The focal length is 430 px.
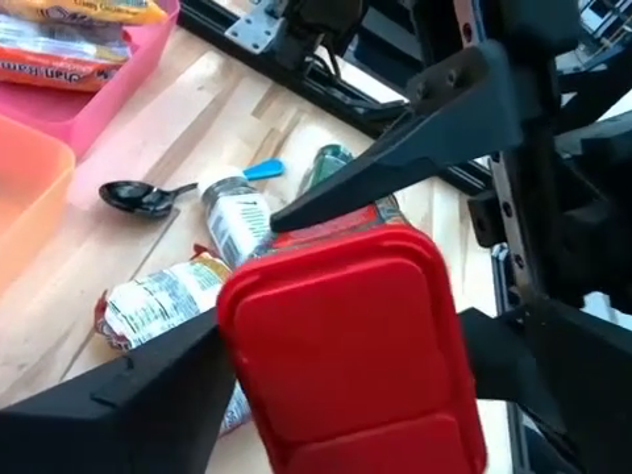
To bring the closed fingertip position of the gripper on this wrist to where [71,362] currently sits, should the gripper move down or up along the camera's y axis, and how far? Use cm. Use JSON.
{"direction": "down", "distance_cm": 5.9}

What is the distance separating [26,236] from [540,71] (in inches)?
11.65

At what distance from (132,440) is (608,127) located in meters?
0.156

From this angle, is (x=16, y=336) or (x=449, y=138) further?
(x=16, y=336)

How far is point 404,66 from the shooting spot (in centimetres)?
154.3

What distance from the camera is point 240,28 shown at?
576 mm

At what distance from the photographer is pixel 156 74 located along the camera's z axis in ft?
1.586

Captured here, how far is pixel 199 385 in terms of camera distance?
0.269 ft

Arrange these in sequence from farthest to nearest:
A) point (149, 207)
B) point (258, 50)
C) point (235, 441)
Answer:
point (258, 50)
point (149, 207)
point (235, 441)

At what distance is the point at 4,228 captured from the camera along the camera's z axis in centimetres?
31.0

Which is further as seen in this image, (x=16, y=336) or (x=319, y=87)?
(x=319, y=87)

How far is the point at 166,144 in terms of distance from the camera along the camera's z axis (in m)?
0.426

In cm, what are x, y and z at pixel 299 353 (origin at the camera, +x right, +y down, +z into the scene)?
(-0.3, 2.3, 8.4)

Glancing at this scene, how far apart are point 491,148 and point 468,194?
0.548m

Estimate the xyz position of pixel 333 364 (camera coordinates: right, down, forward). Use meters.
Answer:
(0.004, 0.025, 0.084)

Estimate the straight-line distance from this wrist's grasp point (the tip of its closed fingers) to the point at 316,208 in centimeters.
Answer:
3.9

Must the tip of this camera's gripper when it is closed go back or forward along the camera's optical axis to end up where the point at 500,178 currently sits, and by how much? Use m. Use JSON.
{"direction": "forward", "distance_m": 0.034}

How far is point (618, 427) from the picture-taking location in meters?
0.072

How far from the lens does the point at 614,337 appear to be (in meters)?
0.077

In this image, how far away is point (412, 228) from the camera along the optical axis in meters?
0.081

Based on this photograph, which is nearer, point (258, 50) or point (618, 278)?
point (618, 278)

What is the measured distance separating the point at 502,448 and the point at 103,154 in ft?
1.459

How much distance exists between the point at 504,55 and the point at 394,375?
89mm

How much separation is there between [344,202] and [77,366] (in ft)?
0.772

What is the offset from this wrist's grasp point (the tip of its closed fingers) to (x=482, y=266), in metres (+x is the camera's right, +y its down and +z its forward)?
(0.199, 0.019, 0.431)

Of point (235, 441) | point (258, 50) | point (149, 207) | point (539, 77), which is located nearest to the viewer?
point (539, 77)

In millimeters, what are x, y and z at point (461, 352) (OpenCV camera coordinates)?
(29, 23, 83)
